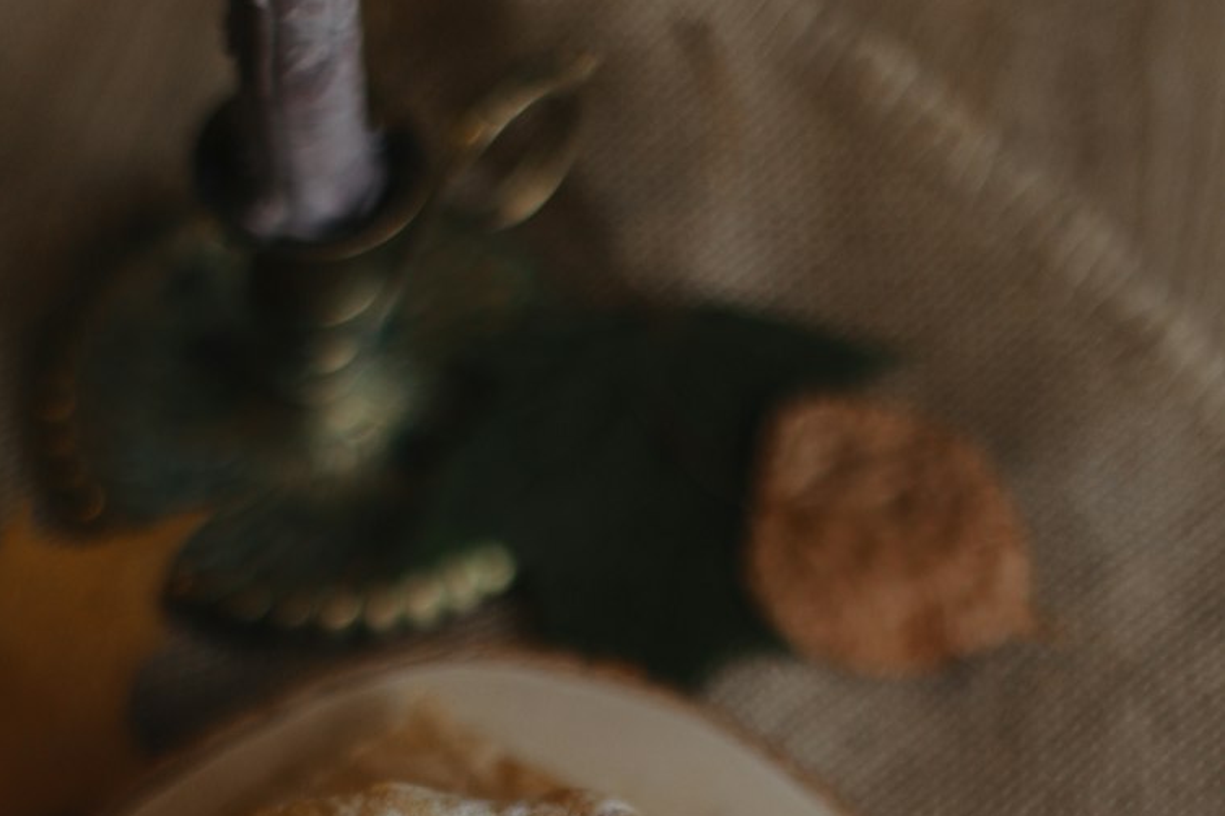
The brass candle holder is roughly 10cm across.
